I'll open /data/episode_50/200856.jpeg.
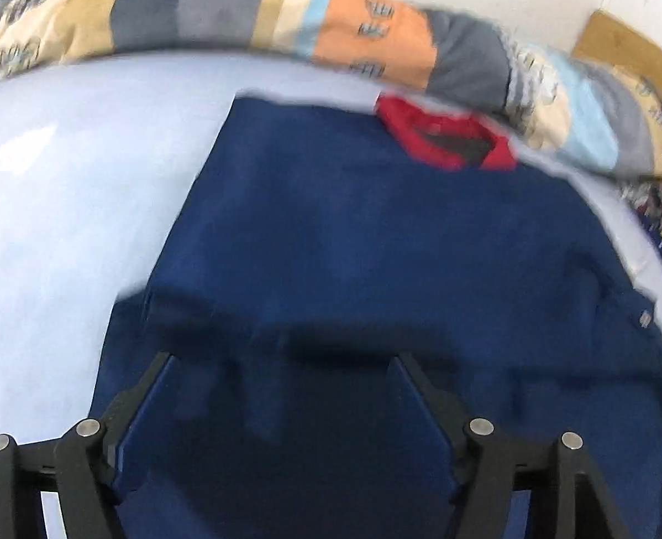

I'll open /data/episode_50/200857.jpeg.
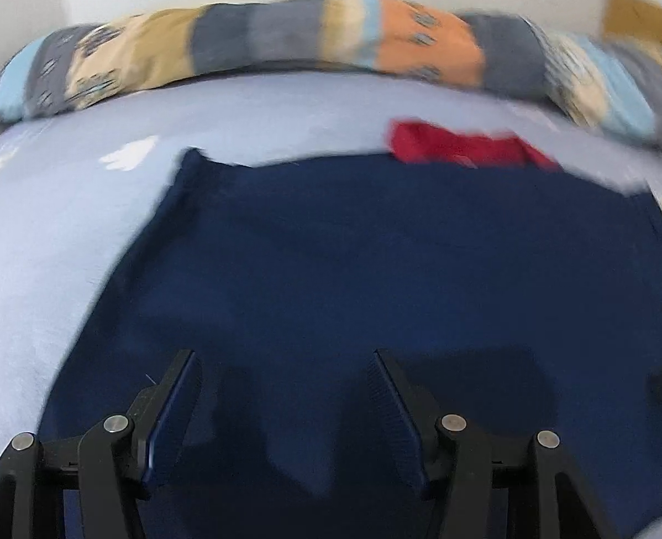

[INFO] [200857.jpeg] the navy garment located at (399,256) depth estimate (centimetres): 18.5
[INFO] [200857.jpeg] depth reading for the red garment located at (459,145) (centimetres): 29.9
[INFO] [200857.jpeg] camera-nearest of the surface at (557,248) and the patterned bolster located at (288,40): surface at (557,248)
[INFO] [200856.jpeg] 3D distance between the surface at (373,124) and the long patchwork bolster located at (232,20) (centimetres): 24.9
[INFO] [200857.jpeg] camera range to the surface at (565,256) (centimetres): 18.9
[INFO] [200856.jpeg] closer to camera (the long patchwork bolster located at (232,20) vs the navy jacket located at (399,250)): navy jacket
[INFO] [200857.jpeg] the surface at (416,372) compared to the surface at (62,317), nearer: surface at (416,372)
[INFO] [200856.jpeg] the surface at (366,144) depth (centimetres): 29.3
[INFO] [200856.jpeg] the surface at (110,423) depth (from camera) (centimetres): 6.5
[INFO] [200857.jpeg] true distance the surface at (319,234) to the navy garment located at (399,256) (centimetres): 4.7
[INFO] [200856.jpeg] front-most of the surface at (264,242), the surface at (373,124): surface at (264,242)
